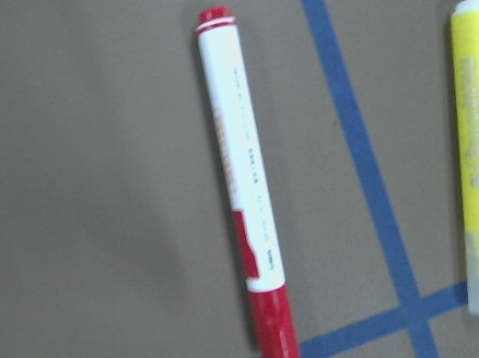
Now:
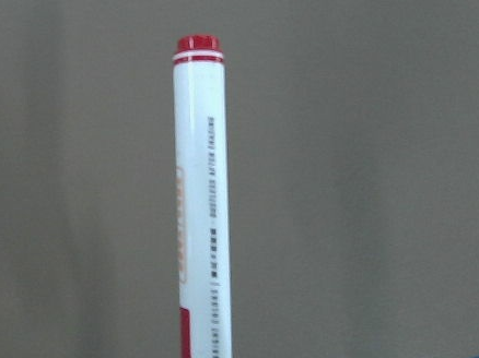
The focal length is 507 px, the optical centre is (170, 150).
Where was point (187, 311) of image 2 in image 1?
moved
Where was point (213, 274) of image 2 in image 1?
moved
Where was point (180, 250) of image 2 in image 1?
moved
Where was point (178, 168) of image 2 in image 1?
moved
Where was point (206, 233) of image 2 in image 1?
moved
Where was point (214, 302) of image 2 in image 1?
moved
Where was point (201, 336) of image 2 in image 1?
moved
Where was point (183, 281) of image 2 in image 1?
moved
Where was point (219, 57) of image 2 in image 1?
moved
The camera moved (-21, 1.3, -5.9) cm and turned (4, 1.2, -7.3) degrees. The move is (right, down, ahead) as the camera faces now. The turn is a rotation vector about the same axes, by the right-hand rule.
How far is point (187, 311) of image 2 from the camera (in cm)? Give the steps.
In image 1: it moved, so can't triangulate
Depth ≈ 13.5 cm
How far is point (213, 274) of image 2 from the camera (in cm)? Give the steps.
In image 1: it moved, so can't triangulate
Depth ≈ 13.4 cm
